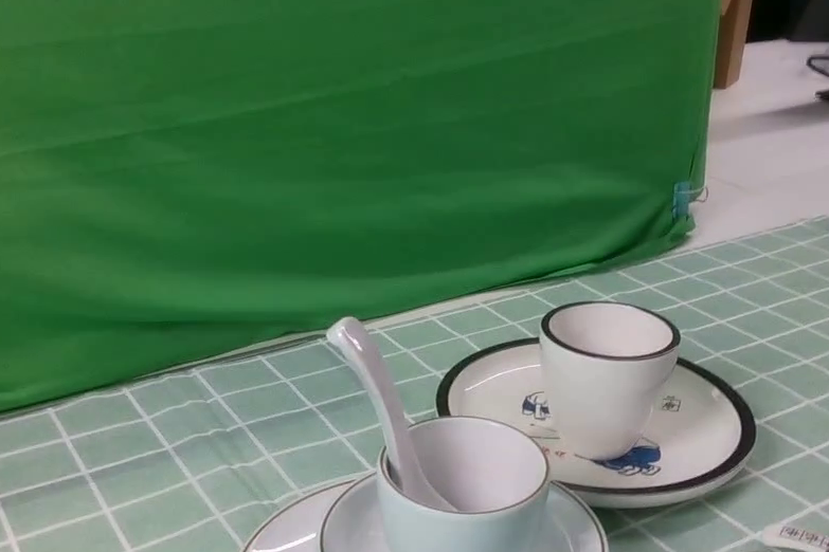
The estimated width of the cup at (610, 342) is 2.6 in.
